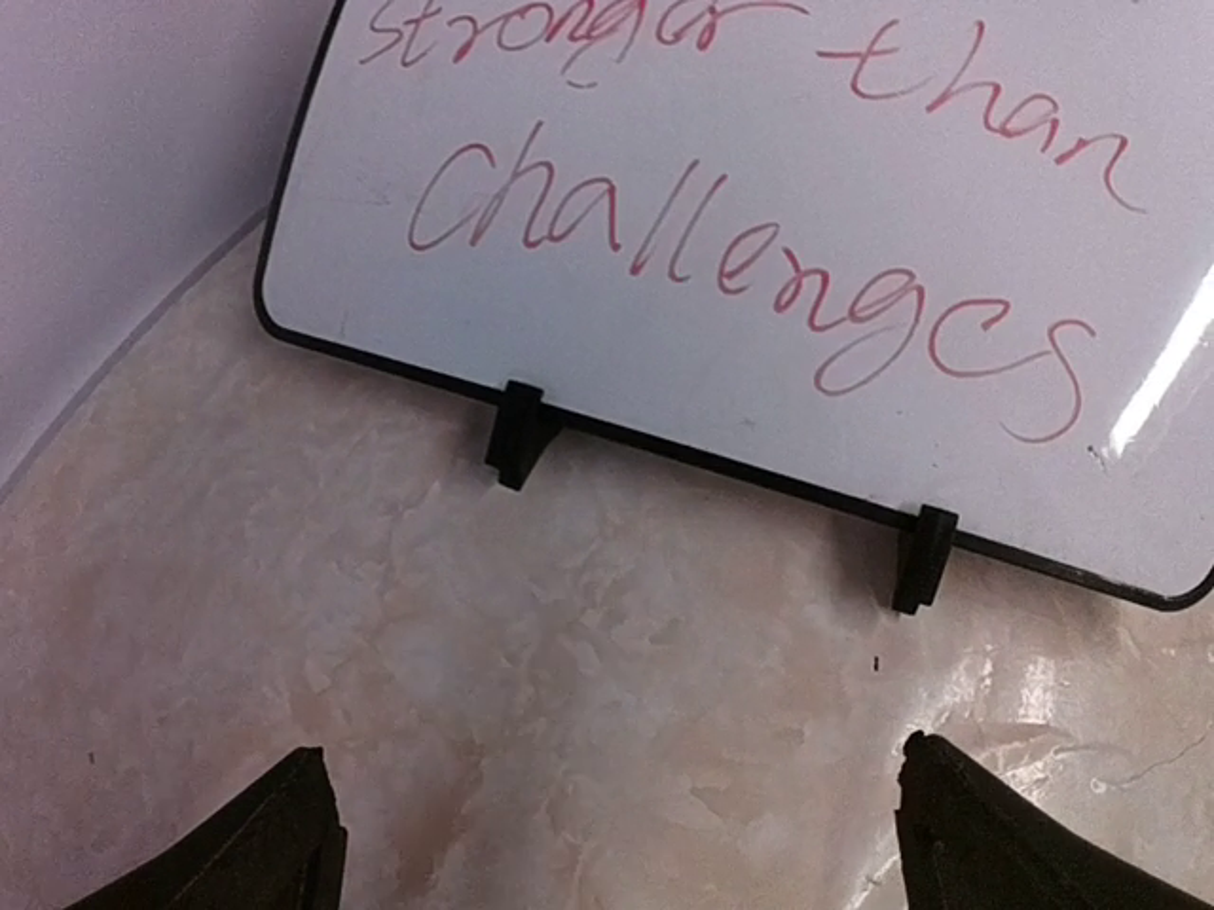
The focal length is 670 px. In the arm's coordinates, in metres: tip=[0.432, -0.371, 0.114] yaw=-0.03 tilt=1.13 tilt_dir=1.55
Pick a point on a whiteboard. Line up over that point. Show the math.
Whiteboard: at (879, 251)
Where the gripper would land: (622, 845)
Offset right in the picture: about 0.088 m
Offset up in the picture: about 0.157 m
Picture right, in the arm's axes = (cos(yaw), sin(yaw)) = (cos(-0.03), sin(-0.03)) = (1.000, -0.030)
Picture up, in the arm's axes = (-sin(yaw), cos(yaw)) = (0.030, 1.000)
Move = offset right * picture right + offset up * picture up = 0.088 * (1.000, -0.030) + 0.157 * (0.030, 1.000) = (0.093, 0.154) m
Target = tip + move = (0.432, -0.371) + (0.093, 0.154) = (0.525, -0.217) m
Distance to move = sqrt(0.093^2 + 0.154^2) = 0.180 m
Lined up before moving (within 0.02 m)? 0.180 >= 0.02, so no
